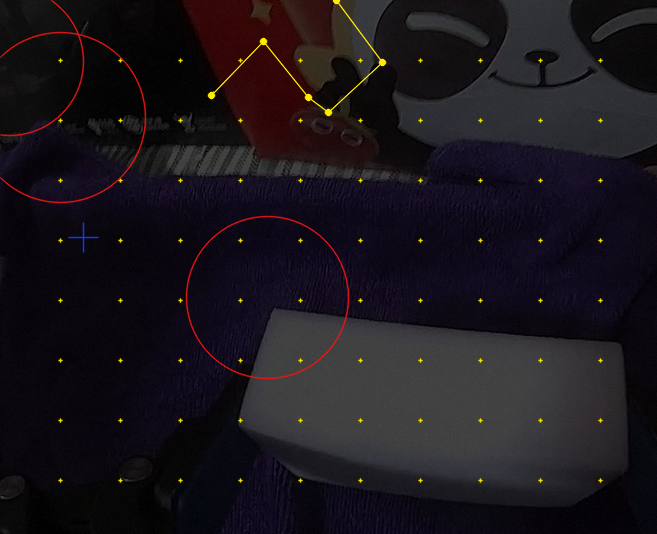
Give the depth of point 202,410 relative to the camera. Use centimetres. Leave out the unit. 15.4
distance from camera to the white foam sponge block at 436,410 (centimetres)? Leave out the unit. 8.7
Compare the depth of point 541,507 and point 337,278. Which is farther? point 337,278
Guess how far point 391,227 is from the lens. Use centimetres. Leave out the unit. 14.1
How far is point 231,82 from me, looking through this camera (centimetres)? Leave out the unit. 16.7
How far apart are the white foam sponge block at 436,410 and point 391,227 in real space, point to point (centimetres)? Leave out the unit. 6.6
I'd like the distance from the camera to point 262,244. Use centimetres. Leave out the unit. 16.1
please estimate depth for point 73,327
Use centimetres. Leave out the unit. 18.1
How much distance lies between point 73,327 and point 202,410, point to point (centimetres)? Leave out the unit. 7.5
